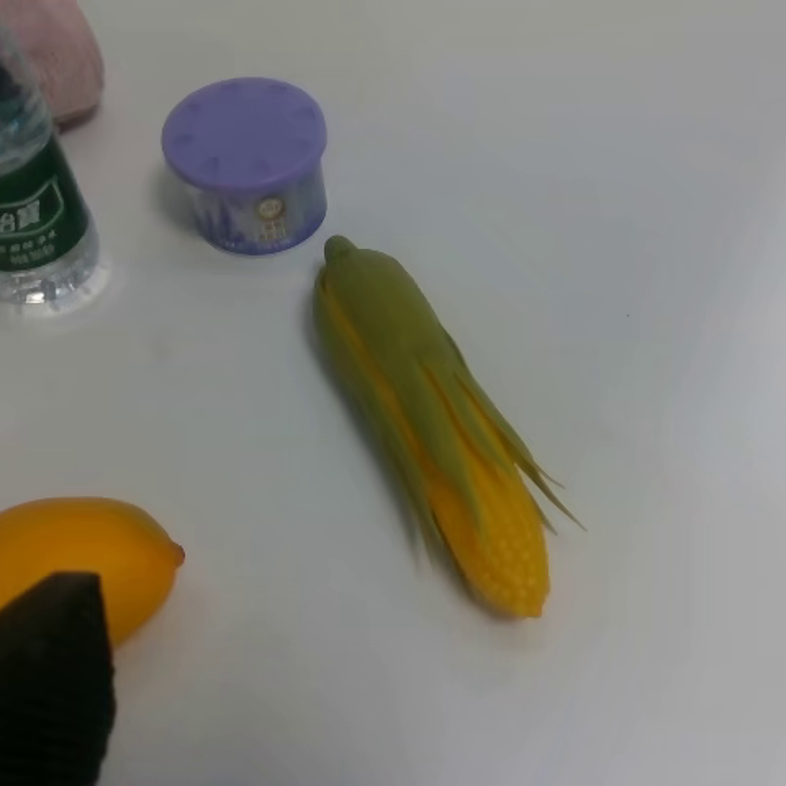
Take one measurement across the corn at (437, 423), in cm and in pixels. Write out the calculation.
Physical size ≈ 4.9 cm
Edges: (388, 459), (483, 392)
Size in the image = √((483 − 388)² + (459 − 392)²) = 116 px
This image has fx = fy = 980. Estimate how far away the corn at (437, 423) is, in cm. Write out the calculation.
Distance = focal length × physical size ÷ size in the image = 980 × 4.9 ÷ 116 = 41.4 cm
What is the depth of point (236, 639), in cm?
38.3
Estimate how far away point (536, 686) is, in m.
0.371
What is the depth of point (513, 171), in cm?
55.2
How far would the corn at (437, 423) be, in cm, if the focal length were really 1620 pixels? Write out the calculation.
Distance = focal length × physical size ÷ size in the image = 1620 × 4.9 ÷ 116 = 68.4 cm
